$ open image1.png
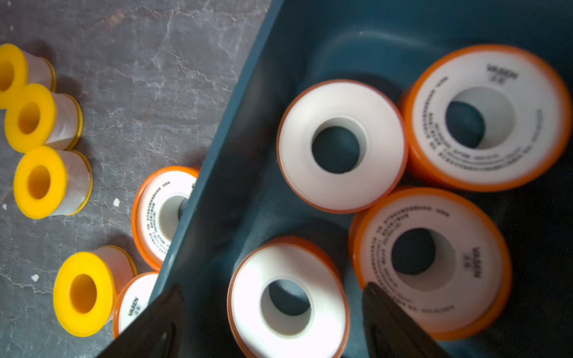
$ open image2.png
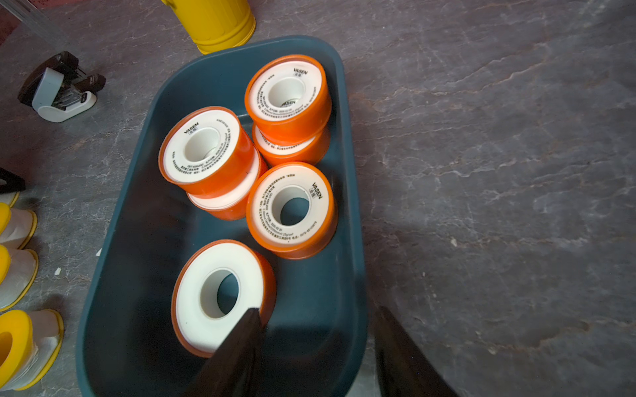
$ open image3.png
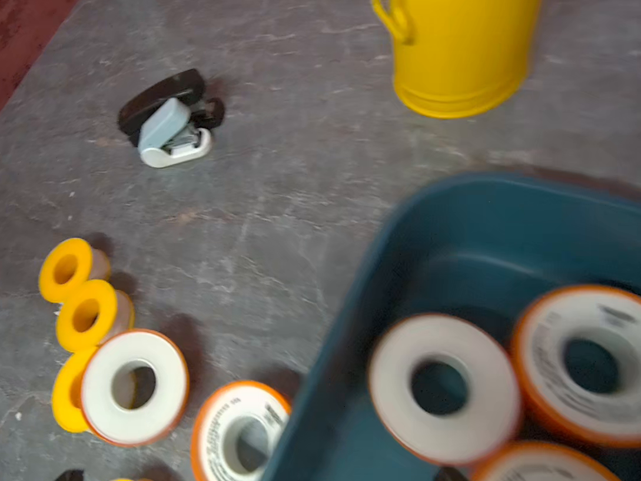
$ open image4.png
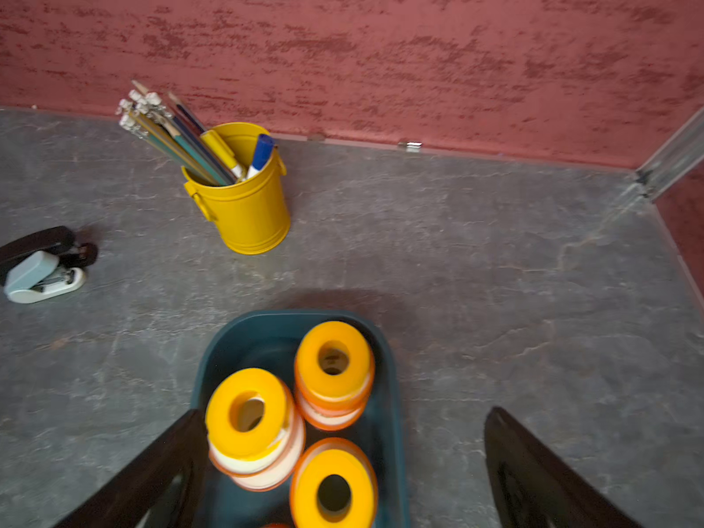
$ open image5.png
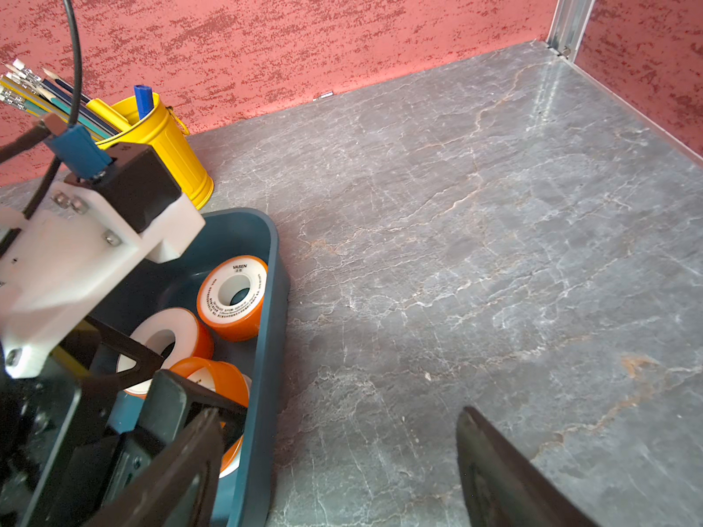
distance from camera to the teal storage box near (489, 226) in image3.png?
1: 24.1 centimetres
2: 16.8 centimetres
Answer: 1
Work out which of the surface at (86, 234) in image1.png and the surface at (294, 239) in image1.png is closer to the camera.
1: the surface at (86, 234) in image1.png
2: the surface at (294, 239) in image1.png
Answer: 2
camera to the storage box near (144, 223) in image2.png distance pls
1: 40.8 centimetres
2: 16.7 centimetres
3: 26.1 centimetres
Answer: 2
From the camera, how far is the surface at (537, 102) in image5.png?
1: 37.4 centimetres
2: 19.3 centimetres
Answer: 1
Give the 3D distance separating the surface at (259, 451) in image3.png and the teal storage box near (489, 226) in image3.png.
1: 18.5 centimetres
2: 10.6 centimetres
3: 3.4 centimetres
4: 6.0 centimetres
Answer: 1
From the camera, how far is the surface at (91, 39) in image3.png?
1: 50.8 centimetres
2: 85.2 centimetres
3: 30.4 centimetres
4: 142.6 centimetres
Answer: 1
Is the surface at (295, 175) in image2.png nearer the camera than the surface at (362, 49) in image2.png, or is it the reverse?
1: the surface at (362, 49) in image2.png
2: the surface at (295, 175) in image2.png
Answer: 2
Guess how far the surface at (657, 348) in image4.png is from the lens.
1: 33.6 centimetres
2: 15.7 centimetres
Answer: 1
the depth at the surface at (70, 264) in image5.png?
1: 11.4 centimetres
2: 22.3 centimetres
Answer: 1
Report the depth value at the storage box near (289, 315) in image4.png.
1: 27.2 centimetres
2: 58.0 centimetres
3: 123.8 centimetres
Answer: 1
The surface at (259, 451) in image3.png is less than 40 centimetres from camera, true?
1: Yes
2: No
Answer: 1
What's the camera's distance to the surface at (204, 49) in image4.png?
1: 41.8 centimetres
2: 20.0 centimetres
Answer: 1
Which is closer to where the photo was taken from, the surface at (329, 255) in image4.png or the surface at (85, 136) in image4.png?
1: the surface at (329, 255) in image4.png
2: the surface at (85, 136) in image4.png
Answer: 1
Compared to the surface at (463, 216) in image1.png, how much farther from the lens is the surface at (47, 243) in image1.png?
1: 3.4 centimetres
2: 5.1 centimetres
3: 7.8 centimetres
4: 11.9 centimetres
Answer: 3
